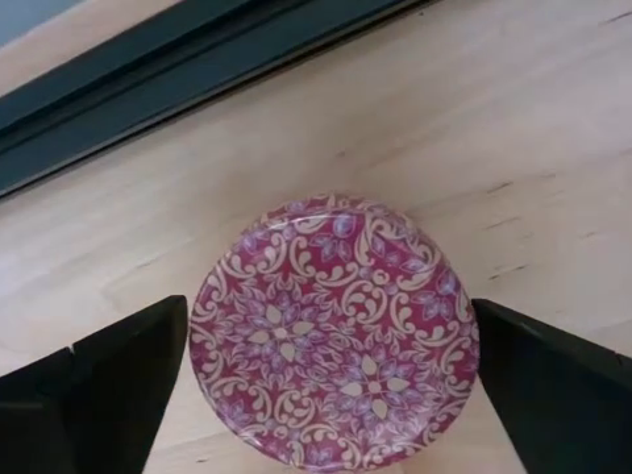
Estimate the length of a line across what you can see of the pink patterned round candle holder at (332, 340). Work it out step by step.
Real span ~ 6.0 cm
Edge pixels: (237, 241), (435, 439)
Apparent span = sqrt((435 - 237)**2 + (439 - 241)**2) = 280 px
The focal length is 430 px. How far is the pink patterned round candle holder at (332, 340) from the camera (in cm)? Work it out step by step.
Depth = focal length * real span / apparent span = 430 * 6.0 / 280 = 9.2 cm
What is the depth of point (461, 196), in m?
0.117
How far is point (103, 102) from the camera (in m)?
0.109
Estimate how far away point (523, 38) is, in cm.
10.5
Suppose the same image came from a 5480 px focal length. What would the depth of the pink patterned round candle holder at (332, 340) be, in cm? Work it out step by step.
Depth = focal length * real span / apparent span = 5480 * 6.0 / 280 = 117.4 cm
